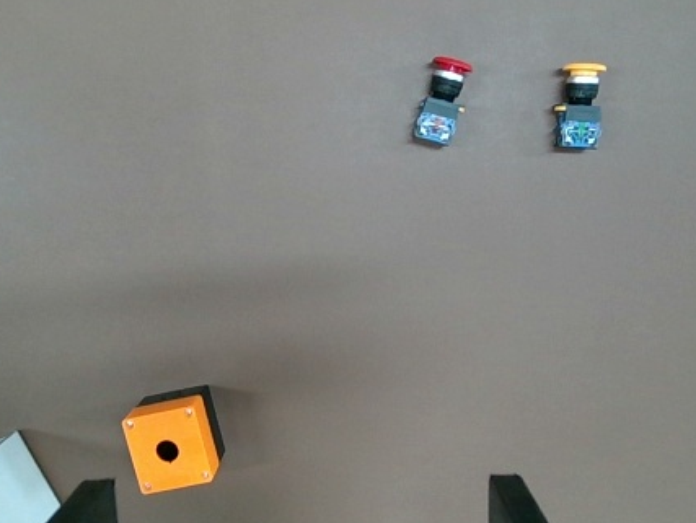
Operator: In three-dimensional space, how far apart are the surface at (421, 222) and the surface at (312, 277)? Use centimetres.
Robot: 12.2 centimeters
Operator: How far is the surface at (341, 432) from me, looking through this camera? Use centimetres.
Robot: 65.9 centimeters
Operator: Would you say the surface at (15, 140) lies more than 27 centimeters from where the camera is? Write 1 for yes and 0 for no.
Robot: 1
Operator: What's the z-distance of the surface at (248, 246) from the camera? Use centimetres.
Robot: 63.0 centimeters
